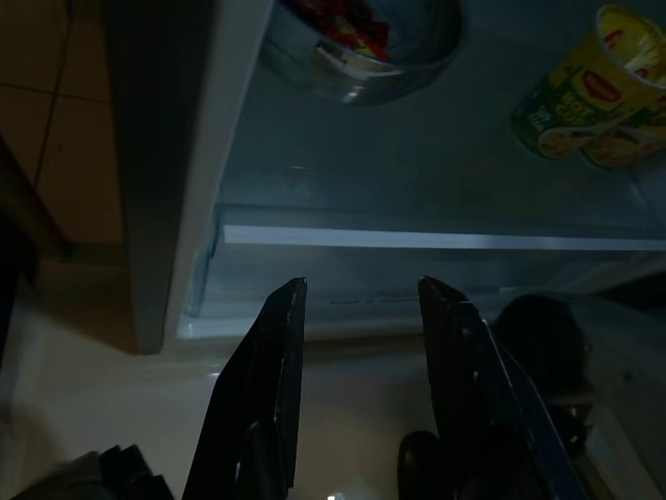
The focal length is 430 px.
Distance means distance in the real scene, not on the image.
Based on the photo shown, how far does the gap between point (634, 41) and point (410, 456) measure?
23.82 inches

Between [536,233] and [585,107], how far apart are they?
0.114 m

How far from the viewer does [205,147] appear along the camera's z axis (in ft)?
0.527

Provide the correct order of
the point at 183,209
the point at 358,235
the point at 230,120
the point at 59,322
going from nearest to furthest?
the point at 230,120 < the point at 183,209 < the point at 358,235 < the point at 59,322

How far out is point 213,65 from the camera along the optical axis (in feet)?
0.414

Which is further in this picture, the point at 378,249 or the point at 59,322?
the point at 59,322

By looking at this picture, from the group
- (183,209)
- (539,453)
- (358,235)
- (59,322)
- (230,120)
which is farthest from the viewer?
(59,322)

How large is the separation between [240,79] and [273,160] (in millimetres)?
181

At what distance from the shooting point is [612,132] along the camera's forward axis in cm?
42.9

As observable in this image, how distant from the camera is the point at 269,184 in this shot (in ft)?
1.004

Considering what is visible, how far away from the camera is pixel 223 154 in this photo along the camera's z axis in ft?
0.551

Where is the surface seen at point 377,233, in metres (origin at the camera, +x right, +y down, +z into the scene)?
(0.030, -0.011, 0.317)

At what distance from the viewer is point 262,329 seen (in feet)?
0.272

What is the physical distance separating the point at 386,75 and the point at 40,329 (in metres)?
0.528

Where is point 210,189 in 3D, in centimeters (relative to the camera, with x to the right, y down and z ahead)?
(-5.6, -2.7, 18.9)

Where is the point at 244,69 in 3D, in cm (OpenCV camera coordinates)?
(-2.8, -5.5, 13.0)

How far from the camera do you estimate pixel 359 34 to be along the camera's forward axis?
1.084ft

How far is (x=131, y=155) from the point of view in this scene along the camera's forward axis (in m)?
0.161

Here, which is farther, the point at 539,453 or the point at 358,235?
the point at 358,235

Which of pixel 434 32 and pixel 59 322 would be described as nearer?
pixel 434 32

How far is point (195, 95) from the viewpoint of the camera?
137 millimetres

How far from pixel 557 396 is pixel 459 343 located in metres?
0.326

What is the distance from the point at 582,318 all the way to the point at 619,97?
0.180 metres
